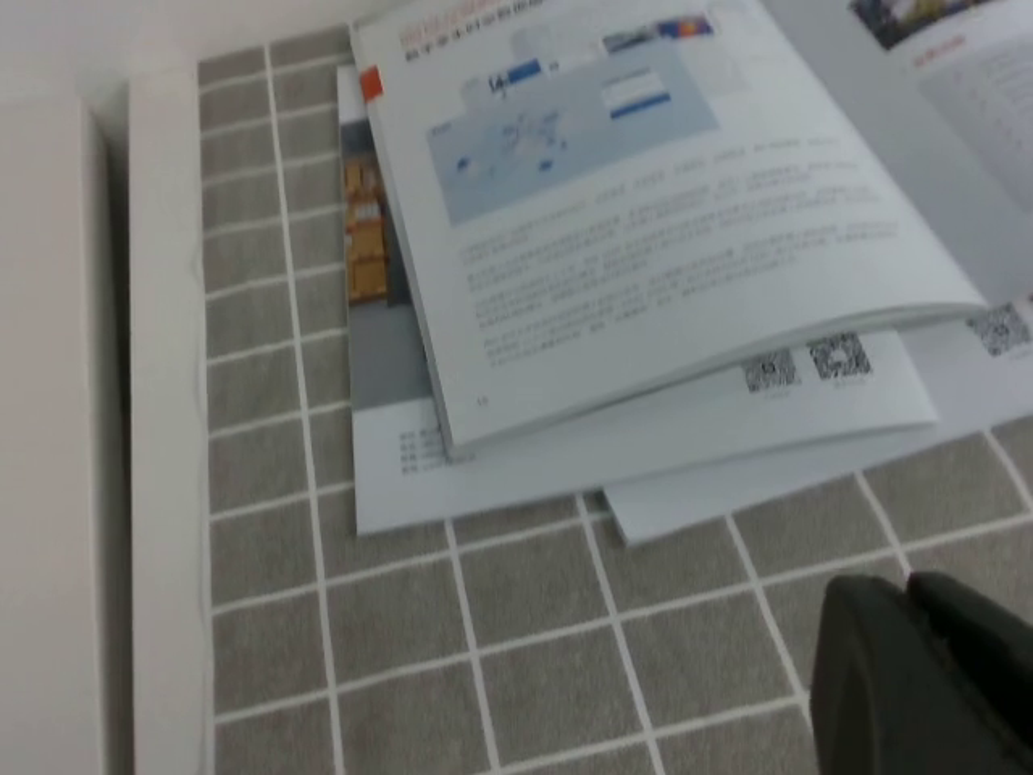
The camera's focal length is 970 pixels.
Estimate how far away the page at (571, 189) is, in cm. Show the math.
True size ≈ 20.2 cm
Edge pixels: (406, 235), (842, 114)
Size in pixels = √((842 − 406)² + (235 − 114)²) = 452 px
Depth = focal length × true size ÷ size in pixels = 970 × 20.2 ÷ 452 = 43.3 cm
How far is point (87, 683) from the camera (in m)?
0.351
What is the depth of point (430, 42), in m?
0.511
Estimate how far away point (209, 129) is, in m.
0.522
